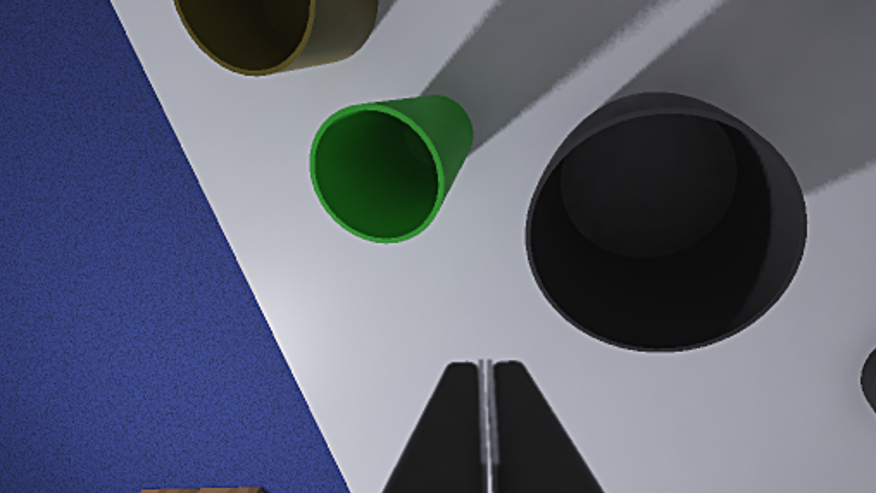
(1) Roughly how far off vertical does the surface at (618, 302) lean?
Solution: 3°
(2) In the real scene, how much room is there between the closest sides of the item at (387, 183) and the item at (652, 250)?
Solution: 4 centimeters
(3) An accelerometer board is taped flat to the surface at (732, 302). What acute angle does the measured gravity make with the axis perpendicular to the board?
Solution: 88°
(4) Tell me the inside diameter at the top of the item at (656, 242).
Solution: 13 centimeters
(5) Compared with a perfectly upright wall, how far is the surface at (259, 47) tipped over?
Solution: 0°
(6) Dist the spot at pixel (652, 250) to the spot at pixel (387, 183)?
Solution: 19 centimeters
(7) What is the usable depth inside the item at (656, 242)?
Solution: 10 centimeters
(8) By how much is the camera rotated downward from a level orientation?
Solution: 60°
